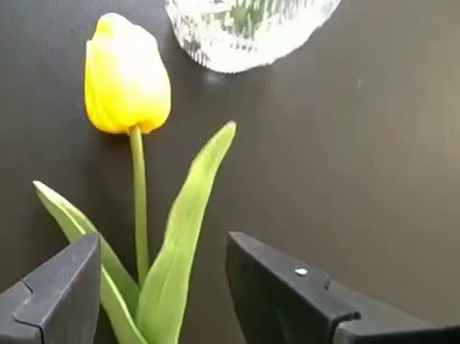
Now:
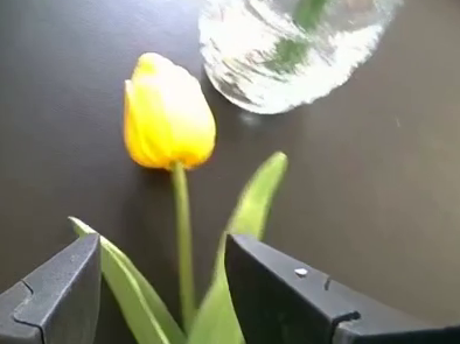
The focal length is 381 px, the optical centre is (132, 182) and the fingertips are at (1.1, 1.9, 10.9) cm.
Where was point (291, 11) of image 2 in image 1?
out of view
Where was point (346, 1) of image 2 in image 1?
out of view
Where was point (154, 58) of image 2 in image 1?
[114, 20]
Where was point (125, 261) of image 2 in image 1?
[85, 224]
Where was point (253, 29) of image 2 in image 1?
out of view
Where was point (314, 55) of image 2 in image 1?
[275, 19]
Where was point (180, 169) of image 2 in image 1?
[137, 134]
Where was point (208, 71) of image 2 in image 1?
[173, 24]
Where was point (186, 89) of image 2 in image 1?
[143, 55]
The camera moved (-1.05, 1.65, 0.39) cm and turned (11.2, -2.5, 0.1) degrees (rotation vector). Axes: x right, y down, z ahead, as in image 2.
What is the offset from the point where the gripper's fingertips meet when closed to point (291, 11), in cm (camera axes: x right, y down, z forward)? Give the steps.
Same point in image 1: out of view, so can't triangulate
Depth: about 13.6 cm
Right of the camera = (x - centre x) * depth / focal length = (291 - 132) * 13.6 / 381 = 5.7 cm
Down from the camera = (y - centre y) * depth / focal length = (11 - 182) * 13.6 / 381 = -6.1 cm
Offset = (right, down, depth) - fingertips = (5.7, -6.1, 13.6) - (1.1, 1.9, 10.9) = (4.6, -8.0, 2.7) cm
Between the fingers? no
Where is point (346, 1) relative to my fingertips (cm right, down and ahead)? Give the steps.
Same point in image 1: out of view, so can't triangulate
Depth: about 13.2 cm
Right of the camera: about 7.5 cm
Down from the camera: about -6.4 cm
Offset = (right, down, depth) - fingertips = (7.5, -6.4, 13.2) - (1.1, 1.9, 10.9) = (6.4, -8.3, 2.3) cm
Between the fingers? no
